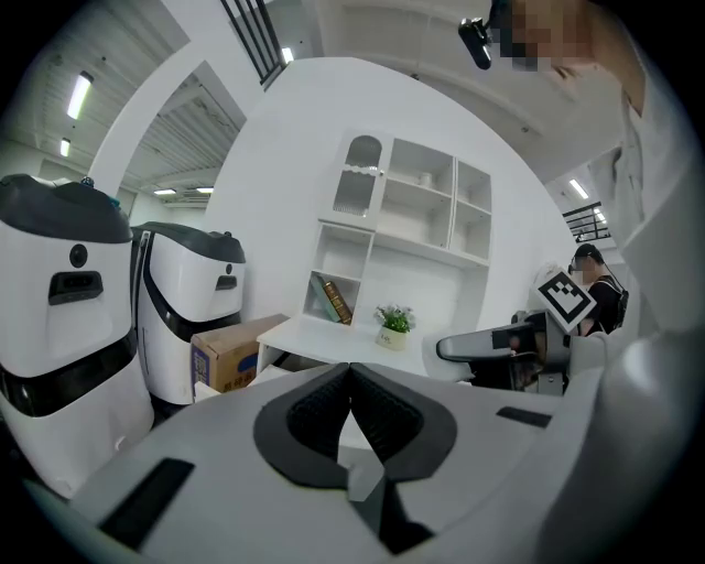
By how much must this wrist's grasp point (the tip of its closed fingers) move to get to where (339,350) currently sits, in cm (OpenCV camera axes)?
(-4.6, 17.6, 42.6)

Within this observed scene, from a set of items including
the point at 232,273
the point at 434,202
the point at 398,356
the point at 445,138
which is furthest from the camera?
the point at 445,138

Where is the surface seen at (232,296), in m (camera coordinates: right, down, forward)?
(-0.653, 0.078, 0.807)

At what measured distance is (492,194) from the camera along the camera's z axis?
800 mm

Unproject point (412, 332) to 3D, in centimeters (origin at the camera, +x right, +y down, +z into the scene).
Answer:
(39.2, 31.5, 100.3)

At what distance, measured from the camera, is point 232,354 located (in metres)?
0.482

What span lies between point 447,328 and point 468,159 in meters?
1.420

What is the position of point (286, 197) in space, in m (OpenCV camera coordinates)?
(-0.458, -0.610, 1.072)

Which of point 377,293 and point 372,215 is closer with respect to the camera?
point 372,215

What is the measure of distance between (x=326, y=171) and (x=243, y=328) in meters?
1.131

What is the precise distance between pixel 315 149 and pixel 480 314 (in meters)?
1.606

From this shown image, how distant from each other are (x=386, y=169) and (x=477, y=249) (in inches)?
29.43

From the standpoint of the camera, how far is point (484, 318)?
1.048 meters

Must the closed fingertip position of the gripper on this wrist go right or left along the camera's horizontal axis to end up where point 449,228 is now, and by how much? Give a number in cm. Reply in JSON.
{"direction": "right", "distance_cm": 52.9}

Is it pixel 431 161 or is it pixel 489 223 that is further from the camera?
pixel 431 161

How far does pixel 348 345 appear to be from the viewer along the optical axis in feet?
1.972

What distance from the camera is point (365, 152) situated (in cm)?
80.8

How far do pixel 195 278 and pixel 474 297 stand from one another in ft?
4.758

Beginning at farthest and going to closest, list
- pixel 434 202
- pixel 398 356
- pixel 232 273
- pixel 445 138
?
pixel 445 138
pixel 434 202
pixel 232 273
pixel 398 356

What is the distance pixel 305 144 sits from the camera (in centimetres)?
107.2

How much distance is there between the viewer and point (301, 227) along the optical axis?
1.066 metres

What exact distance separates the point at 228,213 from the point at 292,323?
110.7 centimetres

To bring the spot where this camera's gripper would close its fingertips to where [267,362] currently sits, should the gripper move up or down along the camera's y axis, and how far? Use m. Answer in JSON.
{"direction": "down", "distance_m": 0.237}

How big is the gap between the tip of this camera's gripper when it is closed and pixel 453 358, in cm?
11.3

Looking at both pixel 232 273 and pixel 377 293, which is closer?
pixel 232 273

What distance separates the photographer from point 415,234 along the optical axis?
3.439 feet

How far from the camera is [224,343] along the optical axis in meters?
0.492
